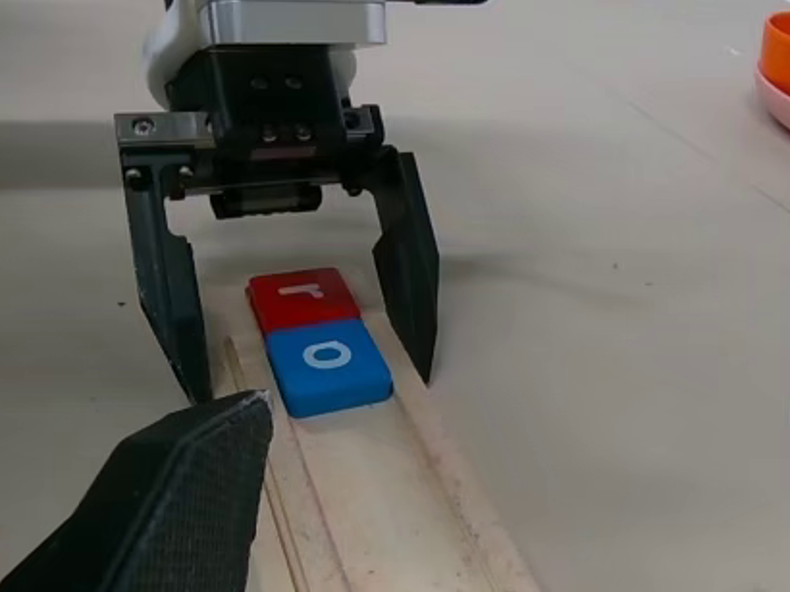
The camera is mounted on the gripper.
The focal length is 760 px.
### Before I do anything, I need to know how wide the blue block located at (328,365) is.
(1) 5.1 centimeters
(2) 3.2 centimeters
2

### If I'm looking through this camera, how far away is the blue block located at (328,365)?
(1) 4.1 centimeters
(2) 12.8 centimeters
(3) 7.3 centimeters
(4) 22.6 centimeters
4

